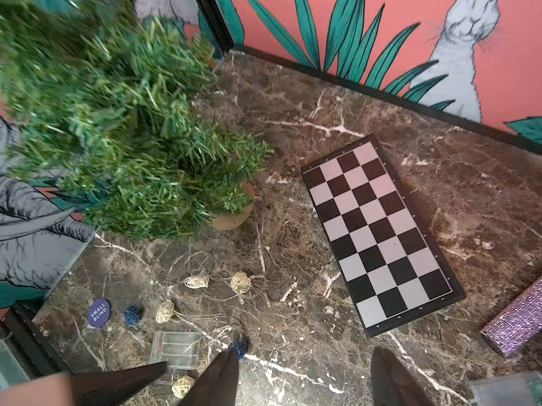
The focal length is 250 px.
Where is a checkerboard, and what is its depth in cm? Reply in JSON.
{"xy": [401, 280], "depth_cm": 35.9}
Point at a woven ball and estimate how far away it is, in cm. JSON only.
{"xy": [164, 313], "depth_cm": 42.1}
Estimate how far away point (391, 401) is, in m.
0.074
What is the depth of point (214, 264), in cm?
45.3
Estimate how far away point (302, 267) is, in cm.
42.1
